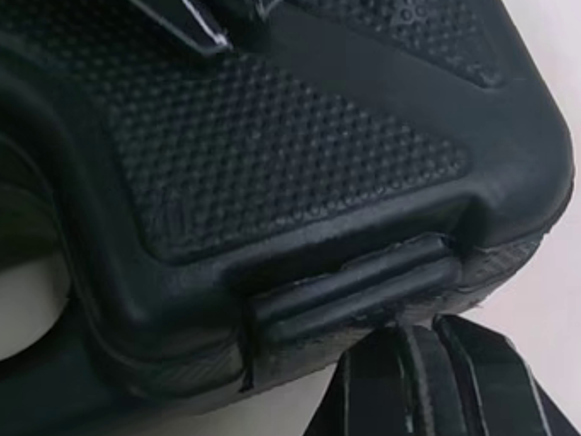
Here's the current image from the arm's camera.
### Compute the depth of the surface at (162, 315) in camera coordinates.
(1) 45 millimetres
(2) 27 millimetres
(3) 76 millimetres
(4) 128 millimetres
(3)

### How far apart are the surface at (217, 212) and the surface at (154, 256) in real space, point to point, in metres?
0.009 metres

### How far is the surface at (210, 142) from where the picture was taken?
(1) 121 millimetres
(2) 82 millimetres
(2)

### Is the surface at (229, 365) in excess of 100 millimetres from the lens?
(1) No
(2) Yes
(1)

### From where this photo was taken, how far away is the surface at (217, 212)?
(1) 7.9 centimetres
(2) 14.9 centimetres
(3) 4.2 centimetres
(1)

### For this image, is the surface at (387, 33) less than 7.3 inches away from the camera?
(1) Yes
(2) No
(1)

